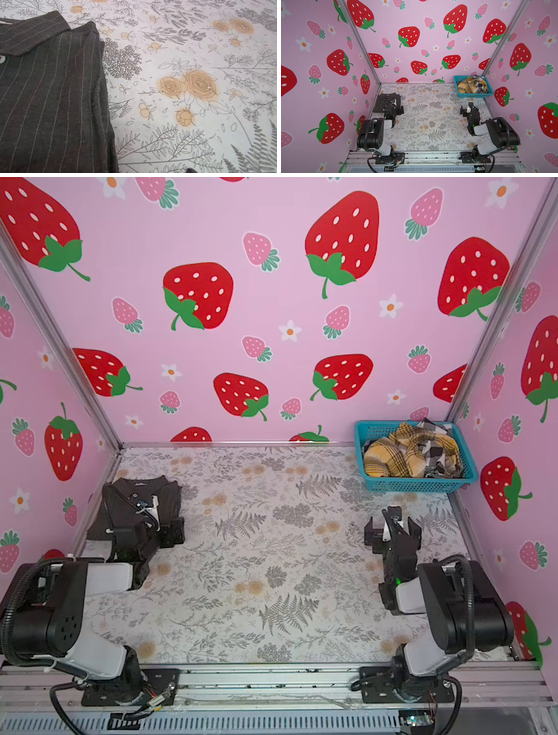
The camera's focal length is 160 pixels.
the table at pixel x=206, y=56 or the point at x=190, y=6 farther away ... the point at x=190, y=6
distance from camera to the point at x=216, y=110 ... 21 centimetres
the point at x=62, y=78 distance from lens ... 15 centimetres
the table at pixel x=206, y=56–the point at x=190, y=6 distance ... 12 centimetres
